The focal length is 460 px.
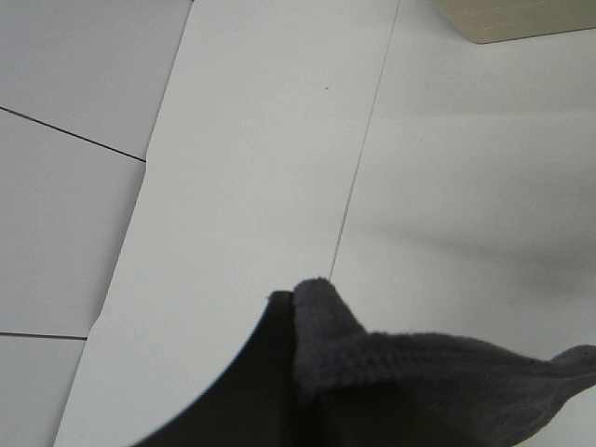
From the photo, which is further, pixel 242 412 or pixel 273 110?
pixel 273 110

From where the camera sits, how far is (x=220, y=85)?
3.066ft

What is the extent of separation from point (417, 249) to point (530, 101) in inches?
7.99

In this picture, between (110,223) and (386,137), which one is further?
(110,223)

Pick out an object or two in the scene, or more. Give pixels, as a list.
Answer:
- towel [400, 364]

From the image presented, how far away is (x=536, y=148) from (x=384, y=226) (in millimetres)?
193

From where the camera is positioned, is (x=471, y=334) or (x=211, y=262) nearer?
(x=471, y=334)

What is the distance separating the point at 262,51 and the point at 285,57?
2.90 inches

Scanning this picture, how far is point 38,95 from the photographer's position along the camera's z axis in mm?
901

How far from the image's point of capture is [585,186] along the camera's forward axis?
17.62 inches

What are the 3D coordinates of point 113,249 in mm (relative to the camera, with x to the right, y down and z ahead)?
(-409, 103, 1034)

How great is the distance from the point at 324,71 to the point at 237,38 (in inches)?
11.24

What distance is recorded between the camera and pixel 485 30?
1.751 feet

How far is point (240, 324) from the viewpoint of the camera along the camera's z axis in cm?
71.6

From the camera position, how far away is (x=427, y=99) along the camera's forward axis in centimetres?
59.4

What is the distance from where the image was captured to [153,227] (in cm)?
96.6

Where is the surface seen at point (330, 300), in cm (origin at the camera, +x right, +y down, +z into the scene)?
(0.8, 2.3, 10.8)

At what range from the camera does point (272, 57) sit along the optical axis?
84.1cm
